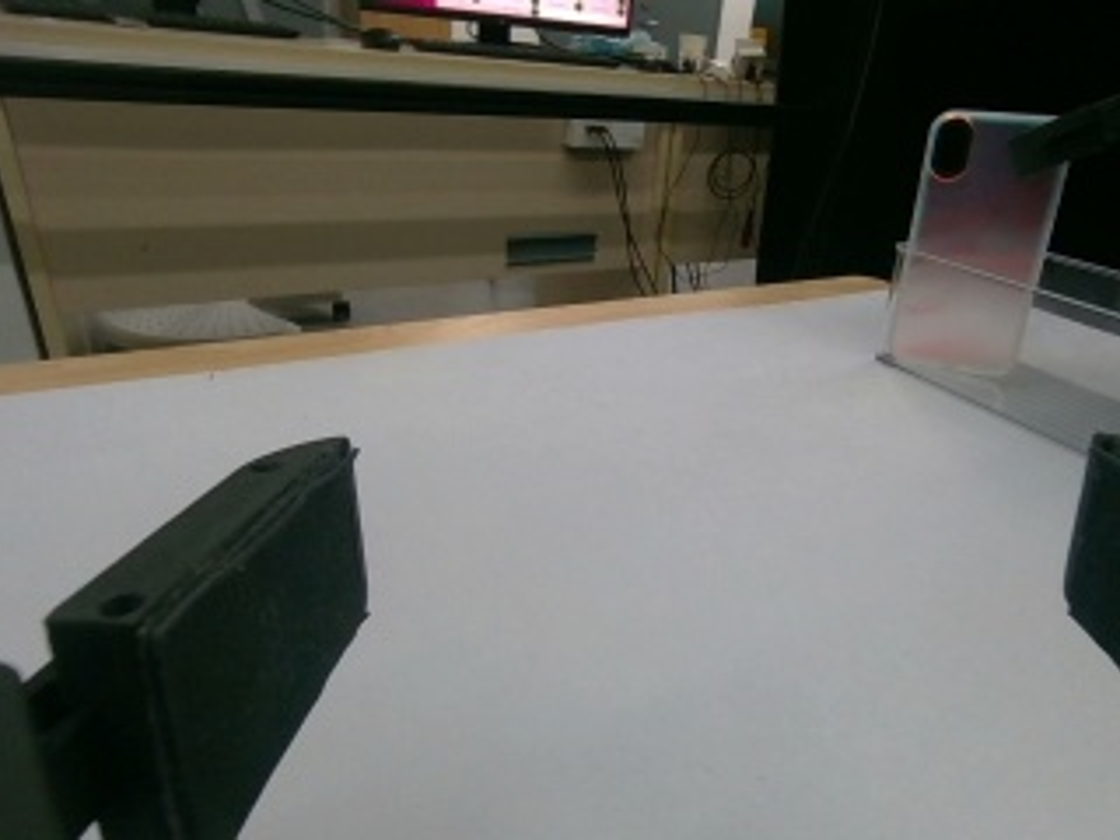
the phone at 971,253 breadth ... 7.8 cm
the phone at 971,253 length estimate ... 14.3 cm
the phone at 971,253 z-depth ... 44.5 cm
